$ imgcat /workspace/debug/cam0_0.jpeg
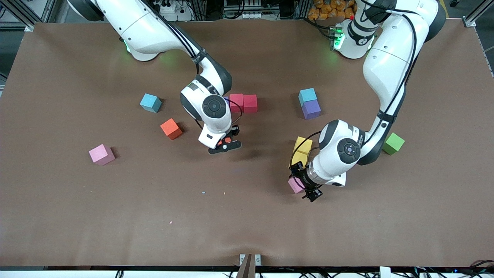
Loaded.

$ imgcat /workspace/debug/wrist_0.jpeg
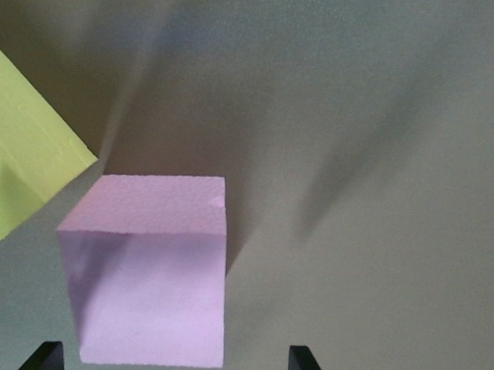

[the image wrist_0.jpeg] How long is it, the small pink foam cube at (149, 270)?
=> 8.2 cm.
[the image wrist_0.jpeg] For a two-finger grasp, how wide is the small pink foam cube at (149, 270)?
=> 5.7 cm.
